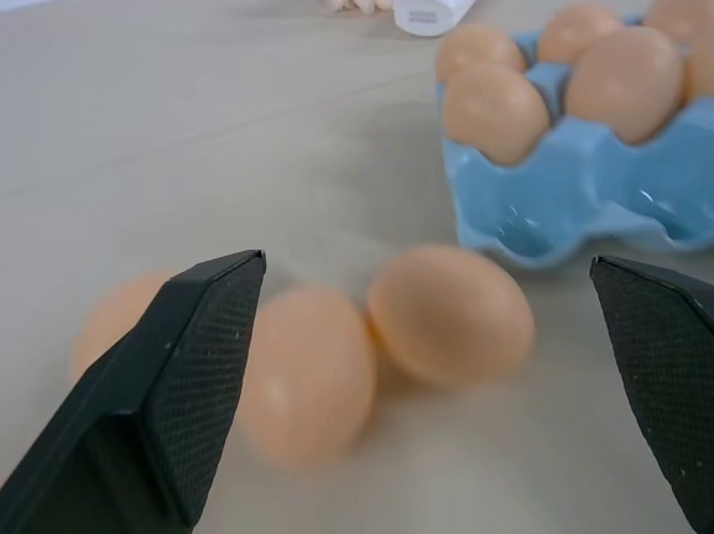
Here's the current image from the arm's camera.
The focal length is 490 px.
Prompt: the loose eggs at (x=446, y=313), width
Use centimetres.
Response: To grasp the loose eggs at (x=446, y=313), the gripper must open about 4.3 cm.

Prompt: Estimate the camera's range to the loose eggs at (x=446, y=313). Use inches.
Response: The loose eggs at (x=446, y=313) is at a depth of 5.3 in.

